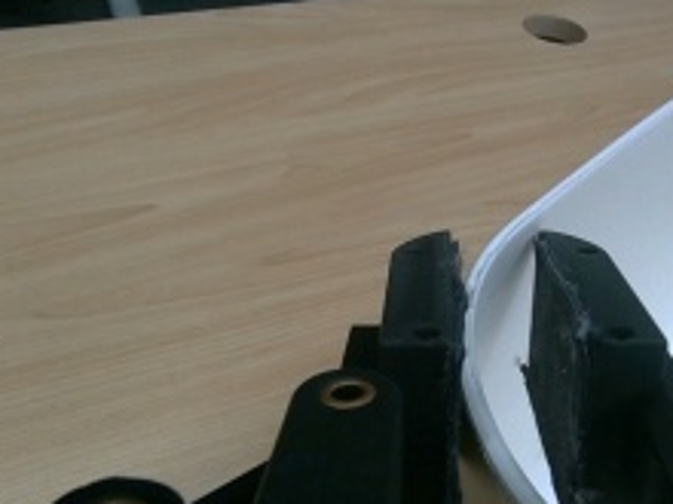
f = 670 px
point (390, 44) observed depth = 45.9cm.
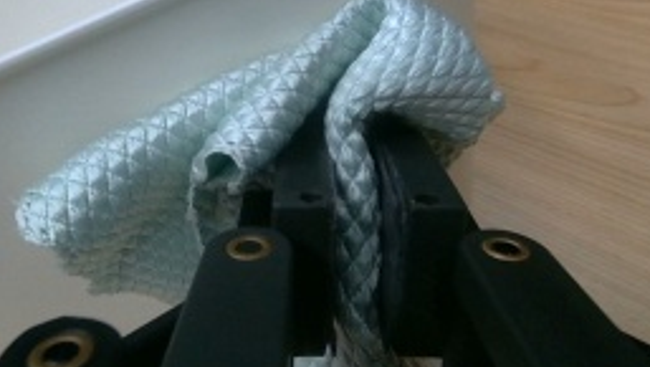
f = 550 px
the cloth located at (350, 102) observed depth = 8.8cm.
